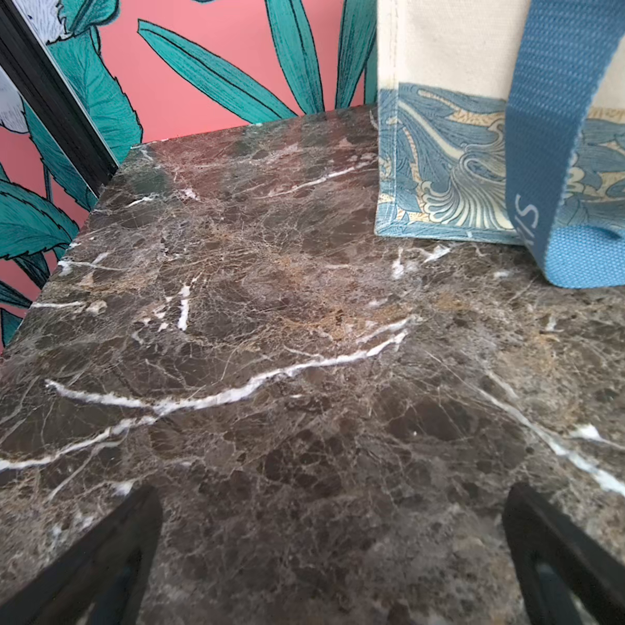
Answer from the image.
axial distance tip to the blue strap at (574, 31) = 4.1 in.
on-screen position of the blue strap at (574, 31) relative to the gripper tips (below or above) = Above.
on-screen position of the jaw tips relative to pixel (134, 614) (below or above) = Above.
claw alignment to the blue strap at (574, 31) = Right: 3.7 in, up: 4.5 in.
